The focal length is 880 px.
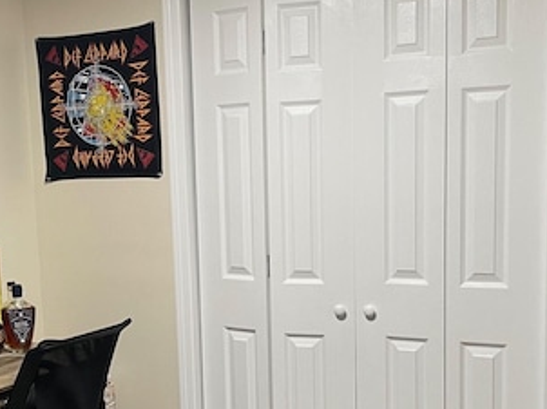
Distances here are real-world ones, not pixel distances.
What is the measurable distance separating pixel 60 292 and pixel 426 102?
1.63 m

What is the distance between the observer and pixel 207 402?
3327 mm

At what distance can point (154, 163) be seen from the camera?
326 cm

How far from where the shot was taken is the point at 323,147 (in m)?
3.04

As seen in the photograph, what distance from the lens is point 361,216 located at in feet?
9.82

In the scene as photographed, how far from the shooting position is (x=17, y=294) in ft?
10.2

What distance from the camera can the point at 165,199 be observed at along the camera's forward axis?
326 cm

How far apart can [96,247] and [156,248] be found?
27cm

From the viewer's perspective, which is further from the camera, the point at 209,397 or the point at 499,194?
the point at 209,397

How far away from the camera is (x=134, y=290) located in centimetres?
336

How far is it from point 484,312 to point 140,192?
4.34 ft

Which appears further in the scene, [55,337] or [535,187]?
[55,337]

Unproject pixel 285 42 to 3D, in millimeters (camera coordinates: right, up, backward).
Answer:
(39, 549, -3076)

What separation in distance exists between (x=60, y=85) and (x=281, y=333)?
127cm

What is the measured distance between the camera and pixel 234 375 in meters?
3.27

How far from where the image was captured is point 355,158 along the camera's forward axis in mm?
2991

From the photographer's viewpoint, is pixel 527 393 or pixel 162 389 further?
pixel 162 389

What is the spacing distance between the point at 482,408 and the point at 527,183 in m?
0.75

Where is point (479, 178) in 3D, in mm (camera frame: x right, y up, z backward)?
(647, 80, -2821)

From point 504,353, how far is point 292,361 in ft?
2.46

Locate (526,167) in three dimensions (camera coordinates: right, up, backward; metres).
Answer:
(0.78, 0.11, -2.76)
